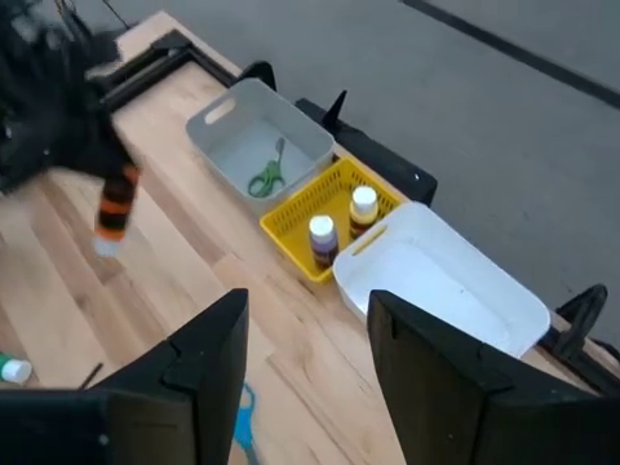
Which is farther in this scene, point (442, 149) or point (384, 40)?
point (384, 40)

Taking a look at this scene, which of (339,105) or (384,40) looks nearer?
(339,105)

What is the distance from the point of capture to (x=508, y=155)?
5.553 ft

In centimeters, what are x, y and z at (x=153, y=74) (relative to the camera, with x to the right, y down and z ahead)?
(-29.0, -29.2, 74.8)

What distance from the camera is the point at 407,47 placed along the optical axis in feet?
6.595

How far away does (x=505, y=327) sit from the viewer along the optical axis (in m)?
0.506

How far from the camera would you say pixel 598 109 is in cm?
177.0

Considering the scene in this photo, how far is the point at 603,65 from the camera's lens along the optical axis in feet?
6.161

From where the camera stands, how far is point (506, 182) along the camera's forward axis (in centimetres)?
163.6

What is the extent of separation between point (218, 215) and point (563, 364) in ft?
1.524

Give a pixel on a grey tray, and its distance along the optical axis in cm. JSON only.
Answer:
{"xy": [246, 144], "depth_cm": 67.2}

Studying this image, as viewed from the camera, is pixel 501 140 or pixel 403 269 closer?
pixel 403 269

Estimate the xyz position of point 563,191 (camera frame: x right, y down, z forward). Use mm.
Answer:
(914, -147, 1604)

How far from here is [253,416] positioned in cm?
48.0

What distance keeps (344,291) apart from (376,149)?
0.676 meters

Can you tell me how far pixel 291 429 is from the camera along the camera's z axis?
0.472 m

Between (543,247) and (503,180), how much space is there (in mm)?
292

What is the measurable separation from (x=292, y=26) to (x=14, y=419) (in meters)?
2.365
